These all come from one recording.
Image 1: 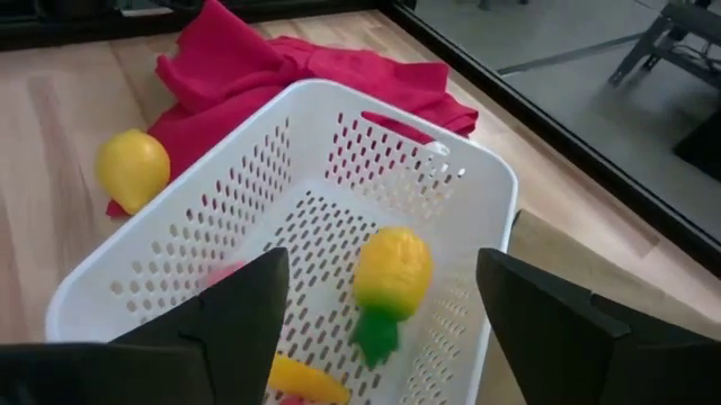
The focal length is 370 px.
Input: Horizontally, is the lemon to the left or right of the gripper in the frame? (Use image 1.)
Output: Left
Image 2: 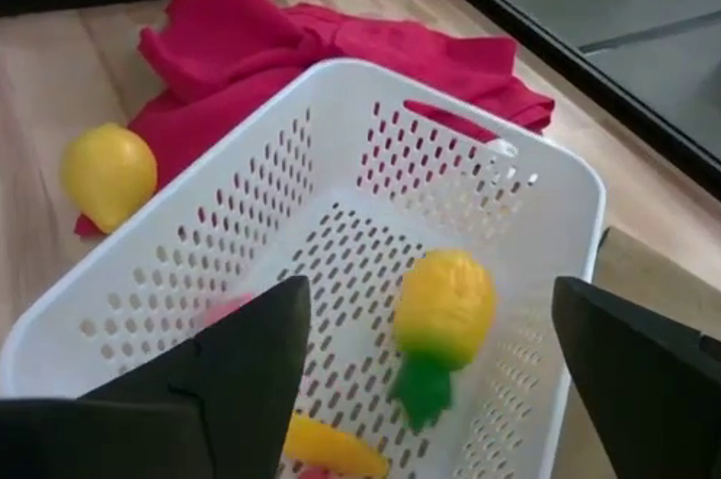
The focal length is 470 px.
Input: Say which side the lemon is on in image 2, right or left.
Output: Left
